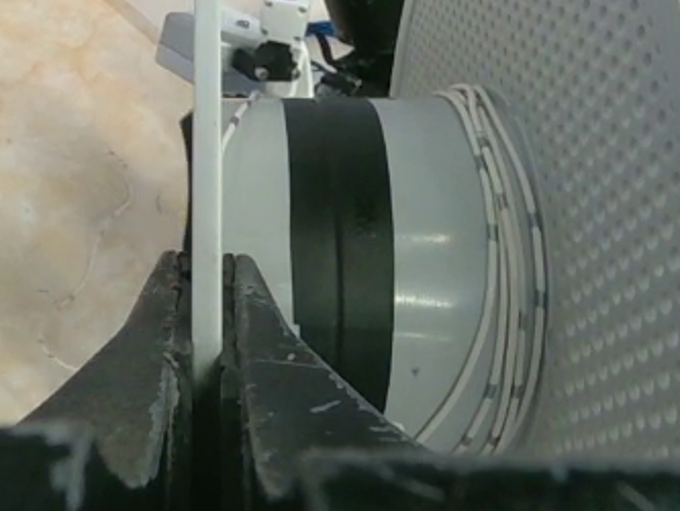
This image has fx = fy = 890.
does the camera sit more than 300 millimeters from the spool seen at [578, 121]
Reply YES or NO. NO
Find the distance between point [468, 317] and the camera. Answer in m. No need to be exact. 0.16 meters
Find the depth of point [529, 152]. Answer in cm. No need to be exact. 16 centimeters
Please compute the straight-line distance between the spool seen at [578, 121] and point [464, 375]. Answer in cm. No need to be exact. 5 centimeters
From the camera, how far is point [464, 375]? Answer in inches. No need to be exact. 7 inches
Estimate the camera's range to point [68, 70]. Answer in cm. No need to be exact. 61 centimeters
